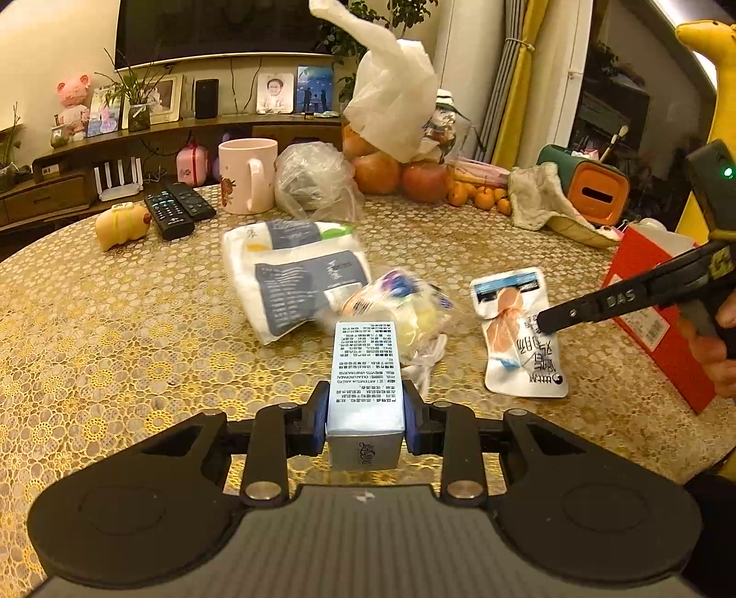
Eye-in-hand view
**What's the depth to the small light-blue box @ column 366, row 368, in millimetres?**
About 142 millimetres.

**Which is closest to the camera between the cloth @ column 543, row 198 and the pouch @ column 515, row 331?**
The pouch.

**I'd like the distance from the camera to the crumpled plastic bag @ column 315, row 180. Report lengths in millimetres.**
About 418 millimetres.

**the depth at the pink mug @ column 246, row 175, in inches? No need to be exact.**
About 16 inches.

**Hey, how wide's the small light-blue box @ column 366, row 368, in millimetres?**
About 29 millimetres.

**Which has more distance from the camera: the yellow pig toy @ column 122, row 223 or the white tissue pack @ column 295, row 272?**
The yellow pig toy.

